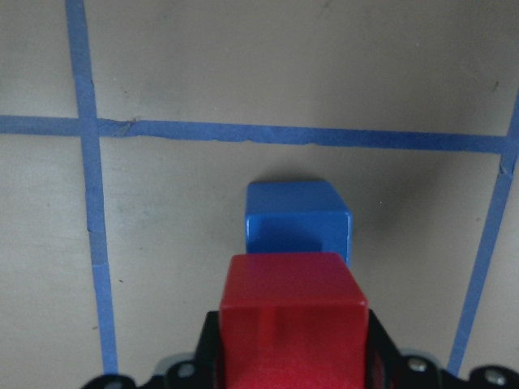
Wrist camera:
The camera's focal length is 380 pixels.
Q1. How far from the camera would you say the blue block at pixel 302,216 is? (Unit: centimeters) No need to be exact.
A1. 17 centimeters.

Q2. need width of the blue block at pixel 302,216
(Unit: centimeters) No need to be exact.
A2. 5 centimeters.

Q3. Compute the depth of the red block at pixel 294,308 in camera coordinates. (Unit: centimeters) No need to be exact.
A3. 13 centimeters.

